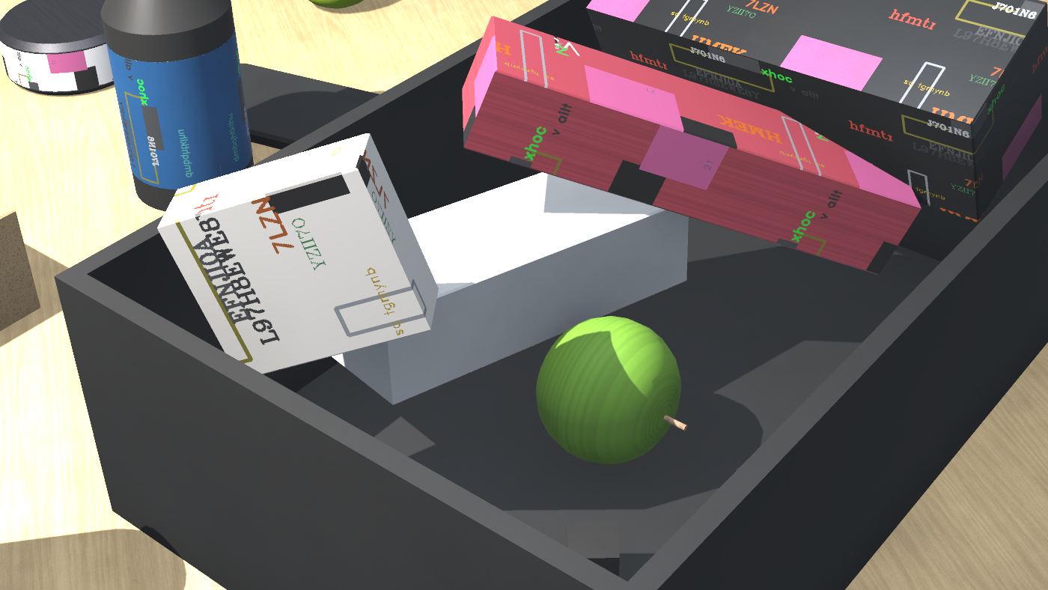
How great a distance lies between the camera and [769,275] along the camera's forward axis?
0.732 meters

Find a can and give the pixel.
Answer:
(56, 46)

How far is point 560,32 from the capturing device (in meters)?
0.724

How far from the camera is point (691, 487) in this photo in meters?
0.611

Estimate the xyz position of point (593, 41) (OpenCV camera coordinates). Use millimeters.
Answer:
(36, -130, 752)

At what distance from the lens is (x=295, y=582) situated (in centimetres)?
53.0

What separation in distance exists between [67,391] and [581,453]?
0.799ft

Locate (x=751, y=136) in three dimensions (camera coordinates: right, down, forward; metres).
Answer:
(0.096, -0.067, 0.616)

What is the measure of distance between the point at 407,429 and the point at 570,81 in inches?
6.65

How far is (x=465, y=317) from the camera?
57.9 centimetres

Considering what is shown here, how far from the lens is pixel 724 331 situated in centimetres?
69.6

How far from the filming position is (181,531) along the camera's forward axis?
572mm

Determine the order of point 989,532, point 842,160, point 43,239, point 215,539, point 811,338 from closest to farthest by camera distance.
point 215,539
point 989,532
point 842,160
point 811,338
point 43,239

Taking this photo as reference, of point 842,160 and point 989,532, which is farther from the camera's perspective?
point 842,160

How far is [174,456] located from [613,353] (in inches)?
6.92

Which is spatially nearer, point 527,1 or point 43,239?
point 43,239

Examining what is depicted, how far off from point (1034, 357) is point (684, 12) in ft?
0.753

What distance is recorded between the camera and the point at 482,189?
2.366 feet
